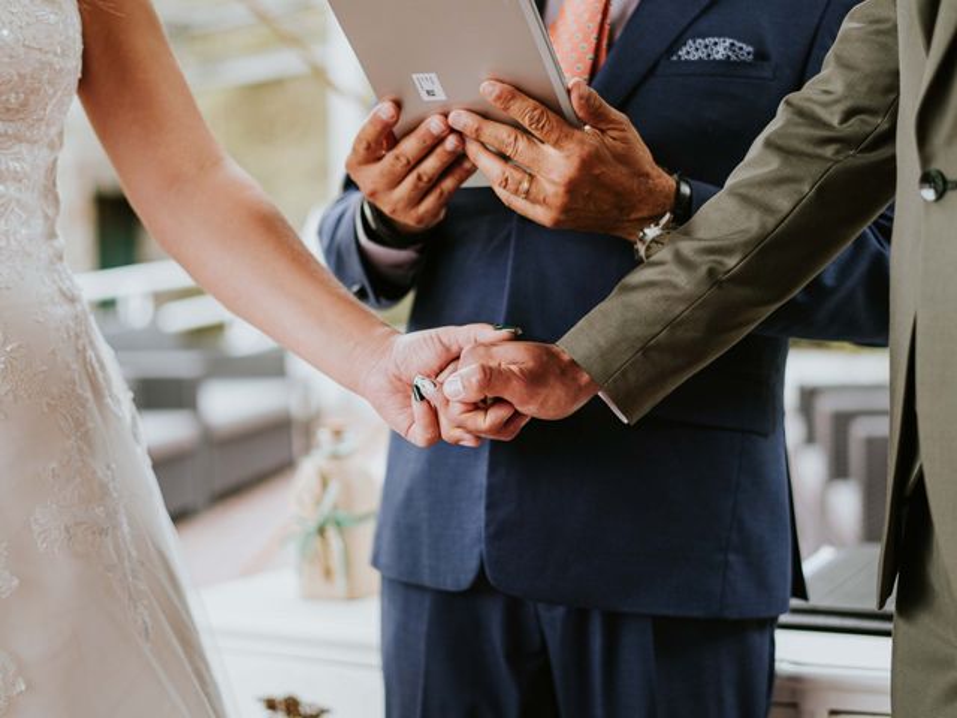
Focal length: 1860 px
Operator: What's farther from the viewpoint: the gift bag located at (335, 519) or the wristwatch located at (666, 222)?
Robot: the gift bag
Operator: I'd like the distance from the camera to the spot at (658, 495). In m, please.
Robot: 1.846m
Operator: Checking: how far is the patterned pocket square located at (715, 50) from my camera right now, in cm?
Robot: 182.7cm
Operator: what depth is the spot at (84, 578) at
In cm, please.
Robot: 161.3cm
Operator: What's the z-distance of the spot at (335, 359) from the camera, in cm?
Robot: 189.2cm
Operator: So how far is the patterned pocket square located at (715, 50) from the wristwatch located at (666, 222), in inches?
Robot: 7.2in
